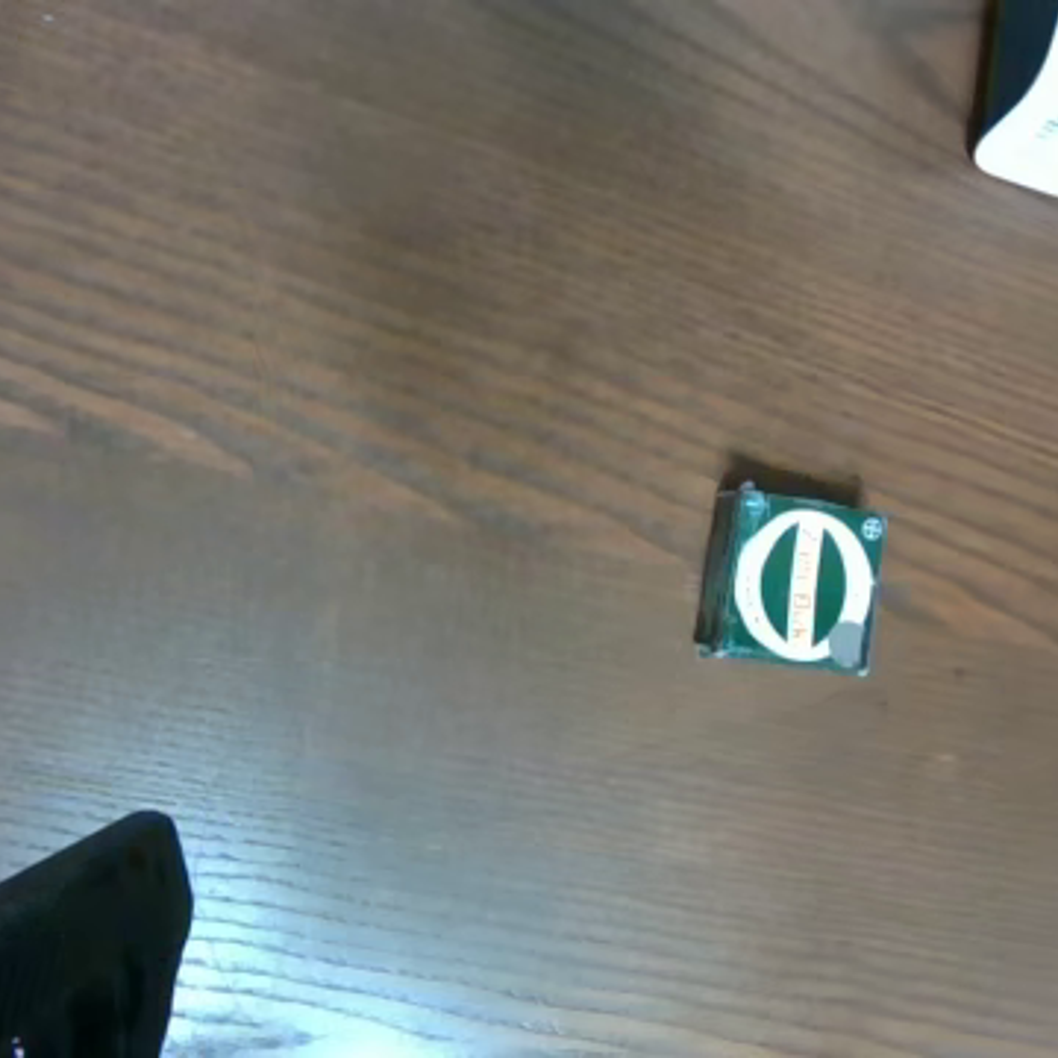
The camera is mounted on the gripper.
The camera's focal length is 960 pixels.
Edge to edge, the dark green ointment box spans 6.6cm.
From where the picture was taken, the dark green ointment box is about 36.0cm away.
